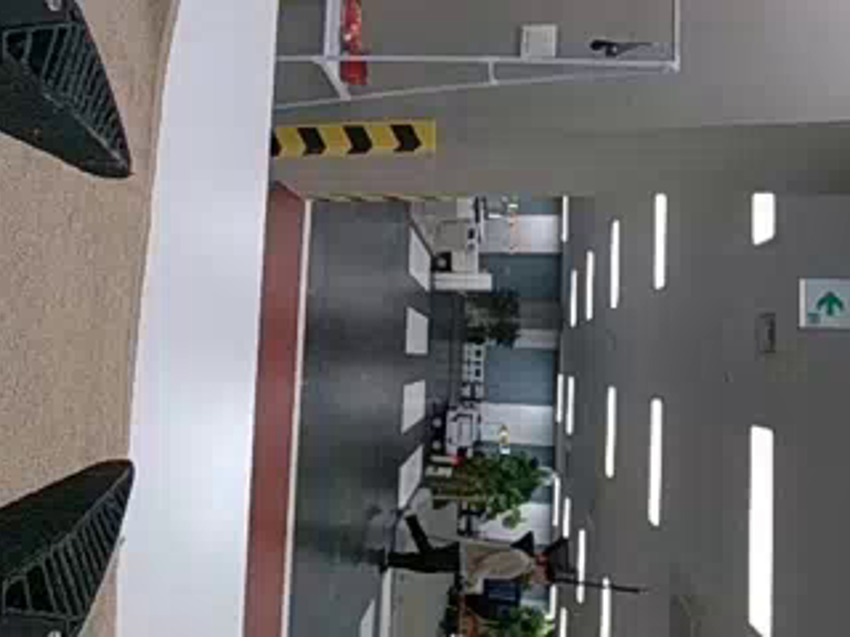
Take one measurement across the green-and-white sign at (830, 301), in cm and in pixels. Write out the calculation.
Real span ≈ 21.8 cm
Endpoints: (830, 280), (830, 327)
Span in the image = 327 - 280 = 47 px
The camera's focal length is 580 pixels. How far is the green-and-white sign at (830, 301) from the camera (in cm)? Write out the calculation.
Distance = focal length * real span / span in the image = 580 * 21.8 / 47 = 269.0 cm
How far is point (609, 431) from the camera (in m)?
8.075
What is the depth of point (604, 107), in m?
2.015
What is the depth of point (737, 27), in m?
1.933
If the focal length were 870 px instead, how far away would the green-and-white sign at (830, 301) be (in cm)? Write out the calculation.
Distance = focal length * real span / span in the image = 870 * 21.8 / 47 = 403.5 cm
